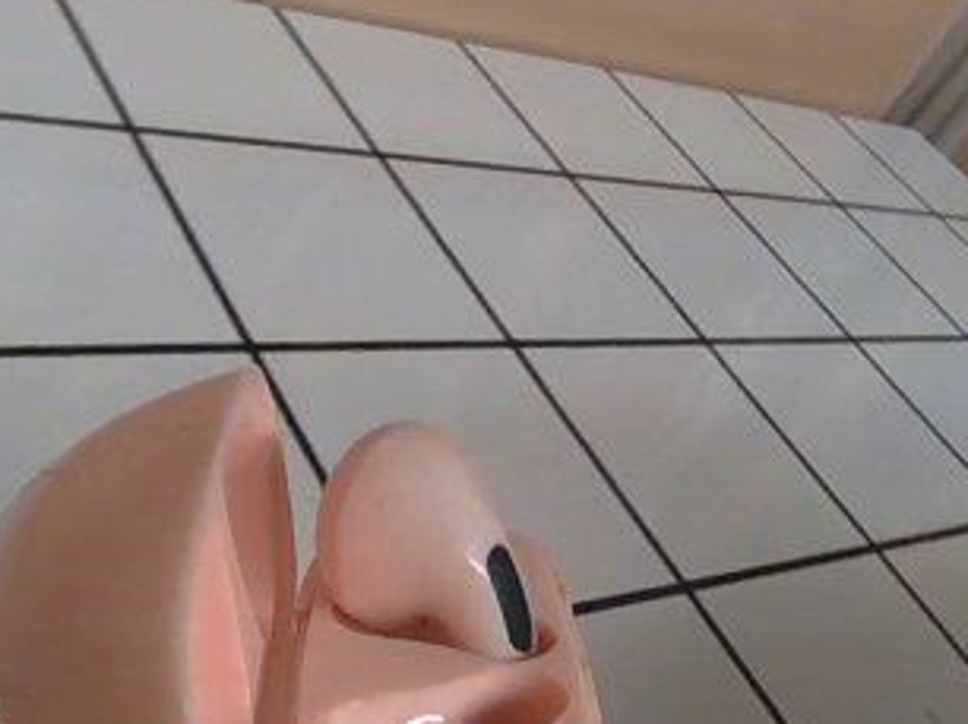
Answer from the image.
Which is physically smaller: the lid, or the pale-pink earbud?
the pale-pink earbud

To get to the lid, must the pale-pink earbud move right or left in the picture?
left

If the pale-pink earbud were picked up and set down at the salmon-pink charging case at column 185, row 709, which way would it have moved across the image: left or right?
left

